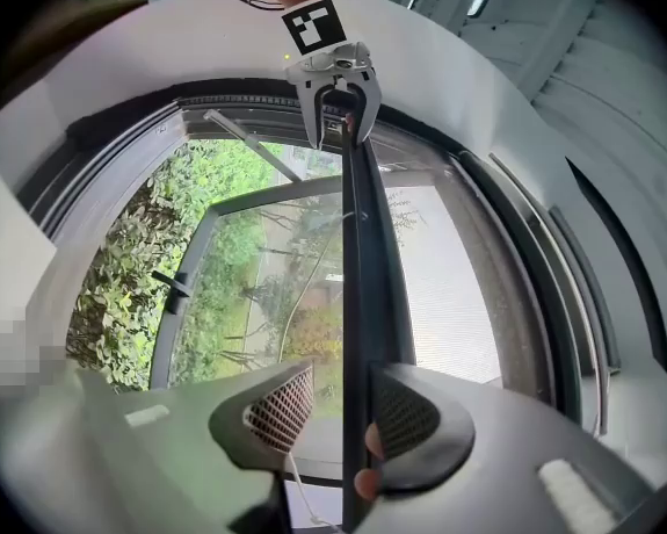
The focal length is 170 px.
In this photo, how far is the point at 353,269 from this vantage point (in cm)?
12.2

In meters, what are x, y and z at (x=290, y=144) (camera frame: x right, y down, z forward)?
(-0.116, -0.330, 0.421)

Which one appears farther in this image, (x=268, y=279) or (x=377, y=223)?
(x=268, y=279)

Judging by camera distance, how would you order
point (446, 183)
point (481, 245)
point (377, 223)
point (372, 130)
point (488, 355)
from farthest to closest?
point (446, 183), point (372, 130), point (481, 245), point (488, 355), point (377, 223)

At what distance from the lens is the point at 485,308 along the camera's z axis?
0.28 metres

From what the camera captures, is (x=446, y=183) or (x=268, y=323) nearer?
(x=268, y=323)

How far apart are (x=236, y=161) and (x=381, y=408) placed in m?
1.11

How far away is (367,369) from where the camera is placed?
95 mm

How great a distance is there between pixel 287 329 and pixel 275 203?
0.40m

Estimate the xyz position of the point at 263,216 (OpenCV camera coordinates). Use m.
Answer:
(-0.214, -0.156, 0.518)

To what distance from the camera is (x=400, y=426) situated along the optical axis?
0.06 m

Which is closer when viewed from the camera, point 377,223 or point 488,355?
point 377,223

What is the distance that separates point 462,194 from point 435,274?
0.23 meters

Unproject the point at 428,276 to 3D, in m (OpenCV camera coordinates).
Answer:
(0.192, 0.019, 0.331)

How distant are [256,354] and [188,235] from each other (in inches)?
23.60

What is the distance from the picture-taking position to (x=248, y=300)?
14.91 inches

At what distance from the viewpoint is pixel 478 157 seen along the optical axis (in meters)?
0.40

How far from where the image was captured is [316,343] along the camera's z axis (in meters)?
0.27

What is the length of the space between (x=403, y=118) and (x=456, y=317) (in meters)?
0.46

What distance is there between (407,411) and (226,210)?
70.7cm

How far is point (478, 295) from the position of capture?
0.957ft

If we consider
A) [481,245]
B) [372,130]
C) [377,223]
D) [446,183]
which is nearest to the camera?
[377,223]

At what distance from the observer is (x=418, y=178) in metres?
0.46
